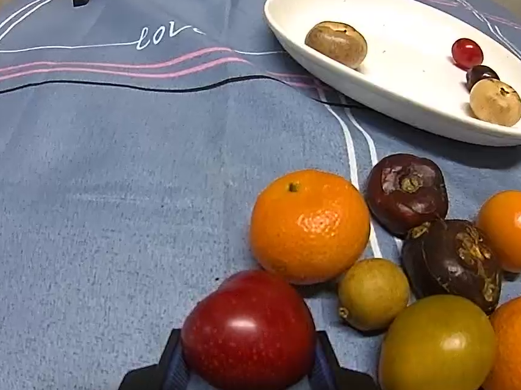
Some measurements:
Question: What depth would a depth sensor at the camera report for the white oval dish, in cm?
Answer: 25.4 cm

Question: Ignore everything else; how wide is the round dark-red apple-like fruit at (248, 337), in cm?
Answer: 3.6 cm

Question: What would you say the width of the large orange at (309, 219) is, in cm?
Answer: 4.2 cm

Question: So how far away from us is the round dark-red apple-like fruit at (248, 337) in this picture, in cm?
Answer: 9.6 cm

